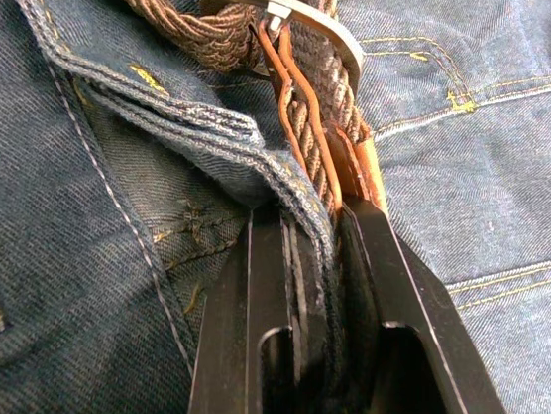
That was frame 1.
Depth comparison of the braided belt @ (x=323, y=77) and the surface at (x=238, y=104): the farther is the surface at (x=238, y=104).
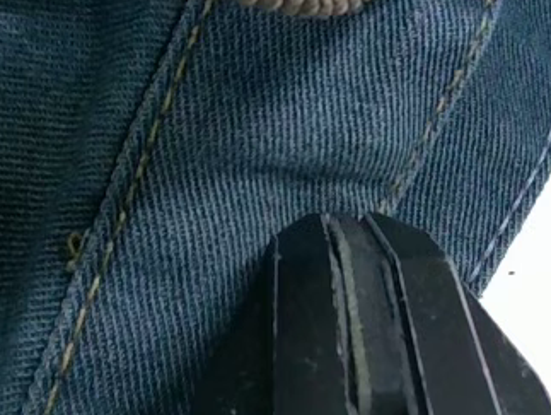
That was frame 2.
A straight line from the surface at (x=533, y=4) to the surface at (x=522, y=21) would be 4 mm long.
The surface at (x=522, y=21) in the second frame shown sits 108 mm from the camera.
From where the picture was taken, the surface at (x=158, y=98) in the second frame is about 90 mm away.
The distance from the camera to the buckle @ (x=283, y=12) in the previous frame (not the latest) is 92 mm.
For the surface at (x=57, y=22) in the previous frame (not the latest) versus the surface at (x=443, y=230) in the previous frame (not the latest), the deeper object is the surface at (x=443, y=230) in the previous frame (not the latest).
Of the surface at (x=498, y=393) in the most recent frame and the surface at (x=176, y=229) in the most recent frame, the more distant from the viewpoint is the surface at (x=176, y=229) in the most recent frame.
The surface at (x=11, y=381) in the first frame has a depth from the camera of 80 mm.
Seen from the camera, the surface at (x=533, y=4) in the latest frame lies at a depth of 110 mm.
